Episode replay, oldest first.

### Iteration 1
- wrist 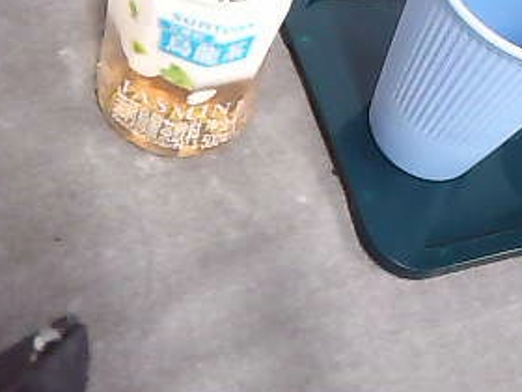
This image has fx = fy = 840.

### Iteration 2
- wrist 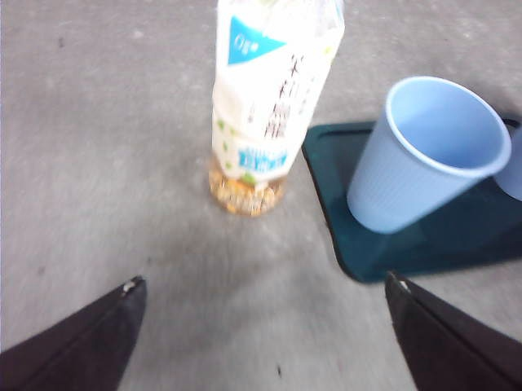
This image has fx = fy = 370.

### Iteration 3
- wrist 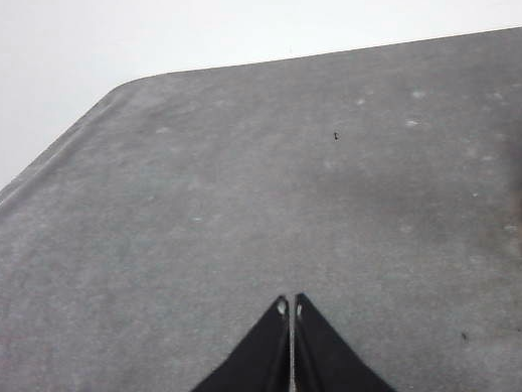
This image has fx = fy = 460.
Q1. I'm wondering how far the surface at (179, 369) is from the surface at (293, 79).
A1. Around 0.465 m.

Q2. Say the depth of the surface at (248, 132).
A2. Approximately 0.513 m.

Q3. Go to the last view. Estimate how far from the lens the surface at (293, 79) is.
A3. Roughly 0.638 m.

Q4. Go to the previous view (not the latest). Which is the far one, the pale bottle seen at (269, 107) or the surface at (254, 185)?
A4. That would be the surface at (254, 185).

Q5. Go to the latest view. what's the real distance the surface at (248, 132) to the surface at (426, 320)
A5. 0.313 m or so.

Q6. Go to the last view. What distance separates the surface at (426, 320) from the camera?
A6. The depth is 0.257 m.

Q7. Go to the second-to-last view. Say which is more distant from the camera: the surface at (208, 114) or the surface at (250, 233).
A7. The surface at (208, 114) is deeper.

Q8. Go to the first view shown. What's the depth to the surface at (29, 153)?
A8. Somewhere near 0.357 m.

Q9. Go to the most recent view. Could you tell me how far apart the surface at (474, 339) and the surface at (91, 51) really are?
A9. 0.693 m or so.

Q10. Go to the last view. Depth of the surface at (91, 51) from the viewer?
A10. 0.736 m, roughly.

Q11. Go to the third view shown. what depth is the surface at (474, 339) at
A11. Maybe 0.240 m.

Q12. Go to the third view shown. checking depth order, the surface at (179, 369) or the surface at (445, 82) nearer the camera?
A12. Looks like the surface at (179, 369).

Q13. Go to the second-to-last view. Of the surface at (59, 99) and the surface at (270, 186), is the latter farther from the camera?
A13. Nope.

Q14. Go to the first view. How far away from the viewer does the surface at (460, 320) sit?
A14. Close to 0.363 m.

